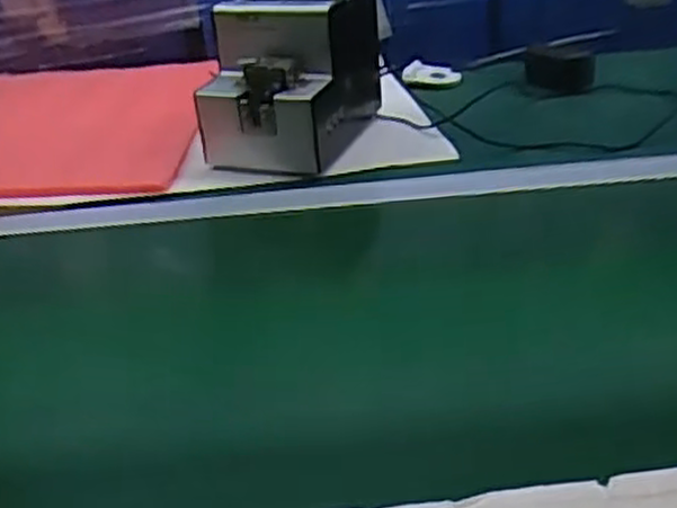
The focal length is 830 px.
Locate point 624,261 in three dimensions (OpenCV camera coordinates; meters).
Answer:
(0.404, 0.012, 1.191)

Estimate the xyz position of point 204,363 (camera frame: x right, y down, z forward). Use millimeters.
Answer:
(-211, 172, 1300)

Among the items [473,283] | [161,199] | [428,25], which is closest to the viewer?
[161,199]

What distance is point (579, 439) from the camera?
1.241m

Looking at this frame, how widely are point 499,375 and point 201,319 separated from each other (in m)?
0.471

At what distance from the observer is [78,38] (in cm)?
113.9

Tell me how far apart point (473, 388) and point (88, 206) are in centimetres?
71.4

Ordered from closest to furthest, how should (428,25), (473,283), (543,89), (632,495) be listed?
1. (632,495)
2. (543,89)
3. (428,25)
4. (473,283)

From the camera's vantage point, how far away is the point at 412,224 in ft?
4.252

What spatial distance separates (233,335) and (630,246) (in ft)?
1.979

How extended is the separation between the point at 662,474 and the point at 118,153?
0.628 m

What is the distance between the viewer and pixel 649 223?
1.160 meters

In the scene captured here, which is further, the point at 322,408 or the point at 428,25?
the point at 322,408

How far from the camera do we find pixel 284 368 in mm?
1326

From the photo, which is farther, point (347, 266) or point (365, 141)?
point (347, 266)

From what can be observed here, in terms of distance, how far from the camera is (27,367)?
119.7 cm

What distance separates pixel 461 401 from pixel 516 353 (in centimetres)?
11.5

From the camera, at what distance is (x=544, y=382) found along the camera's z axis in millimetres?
1260

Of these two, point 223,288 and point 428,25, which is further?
point 223,288

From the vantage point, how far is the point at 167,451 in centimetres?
128.4

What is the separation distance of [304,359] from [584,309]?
43.4 cm

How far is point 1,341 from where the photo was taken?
45.98 inches

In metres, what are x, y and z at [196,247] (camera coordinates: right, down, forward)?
(-0.218, -0.010, 1.279)
